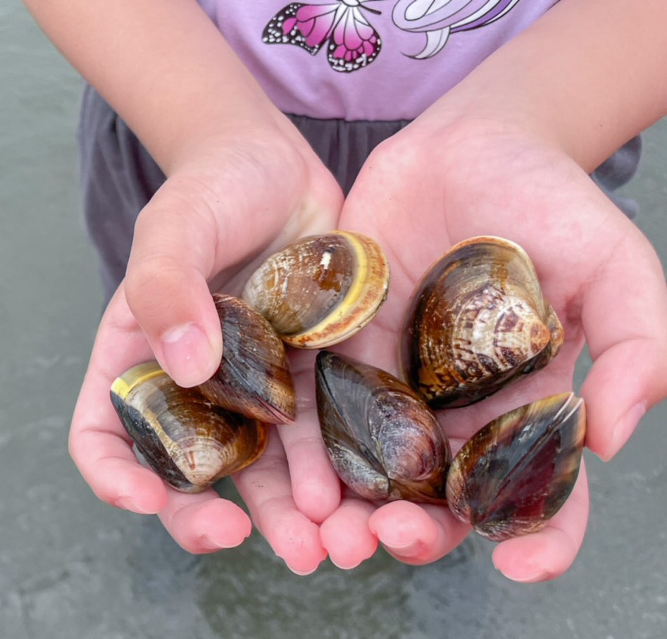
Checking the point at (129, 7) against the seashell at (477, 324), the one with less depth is the seashell at (477, 324).
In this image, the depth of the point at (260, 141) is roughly 244 mm.
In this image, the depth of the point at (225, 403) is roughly 221 mm.
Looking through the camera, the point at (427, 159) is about 251 mm away.
